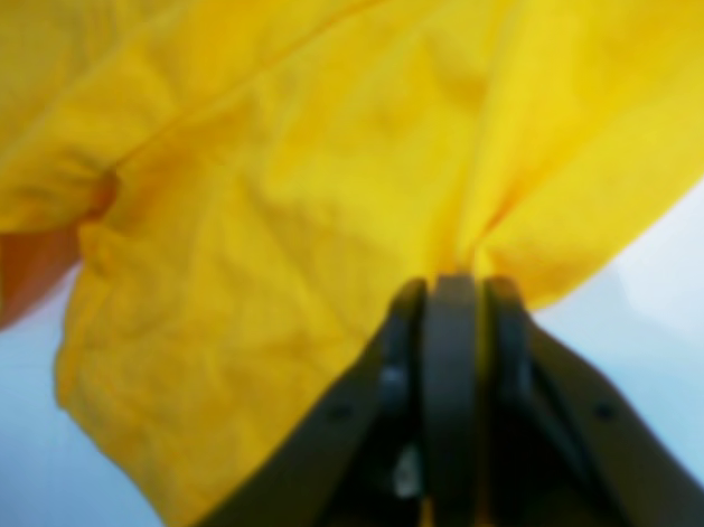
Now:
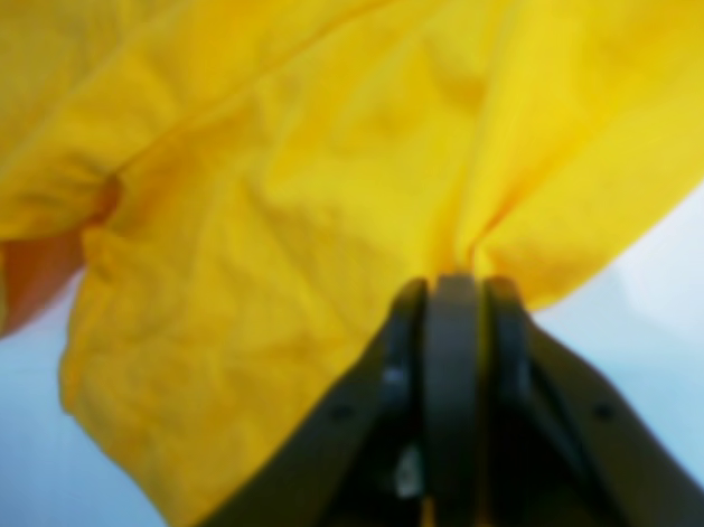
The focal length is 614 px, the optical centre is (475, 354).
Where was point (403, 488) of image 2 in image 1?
on the gripper
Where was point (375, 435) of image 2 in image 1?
on the gripper
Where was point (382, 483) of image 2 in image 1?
on the gripper
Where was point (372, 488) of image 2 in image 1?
on the gripper
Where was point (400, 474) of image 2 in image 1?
on the gripper
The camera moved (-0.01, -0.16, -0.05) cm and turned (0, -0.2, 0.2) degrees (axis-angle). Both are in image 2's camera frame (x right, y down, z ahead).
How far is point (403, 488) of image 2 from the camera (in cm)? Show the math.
Match in image 1: it moves with the camera, so can't triangulate
Depth by eye ≈ 9.0 cm
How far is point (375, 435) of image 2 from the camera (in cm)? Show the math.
Match in image 1: it moves with the camera, so can't triangulate
Depth by eye ≈ 7.9 cm
